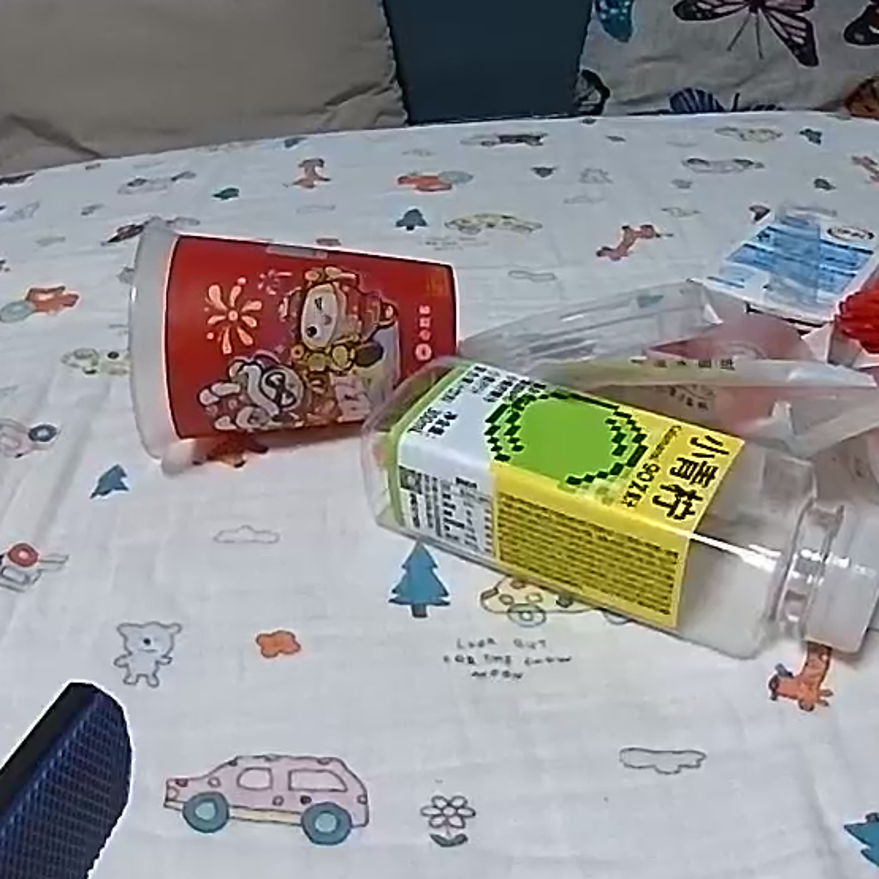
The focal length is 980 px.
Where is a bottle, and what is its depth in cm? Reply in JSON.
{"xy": [696, 529], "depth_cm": 26.2}
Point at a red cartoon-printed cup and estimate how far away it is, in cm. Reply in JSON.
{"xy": [247, 336], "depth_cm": 32.9}
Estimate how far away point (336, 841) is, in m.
0.227
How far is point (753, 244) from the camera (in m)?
0.417
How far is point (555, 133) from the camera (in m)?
0.672
